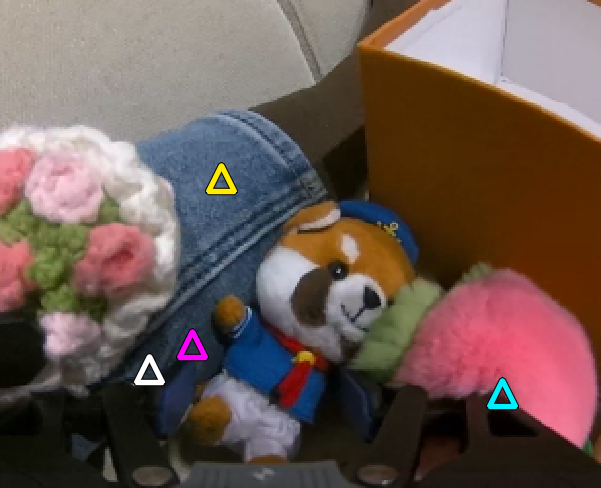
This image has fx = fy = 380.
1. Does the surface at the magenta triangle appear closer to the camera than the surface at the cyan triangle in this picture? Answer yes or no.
No.
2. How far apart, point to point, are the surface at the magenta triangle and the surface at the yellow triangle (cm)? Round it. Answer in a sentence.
The real-world distance between the surface at the magenta triangle and the surface at the yellow triangle is approximately 6 centimetres.
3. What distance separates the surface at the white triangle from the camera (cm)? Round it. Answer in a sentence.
The surface at the white triangle lies at roughly 12 centimetres from the camera.
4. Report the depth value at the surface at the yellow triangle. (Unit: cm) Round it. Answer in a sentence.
From the lens, the surface at the yellow triangle is about 14 centimetres away.
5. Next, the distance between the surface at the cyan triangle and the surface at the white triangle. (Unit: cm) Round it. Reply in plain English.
Straight-line distance, the surface at the cyan triangle to the surface at the white triangle: 11 centimetres.
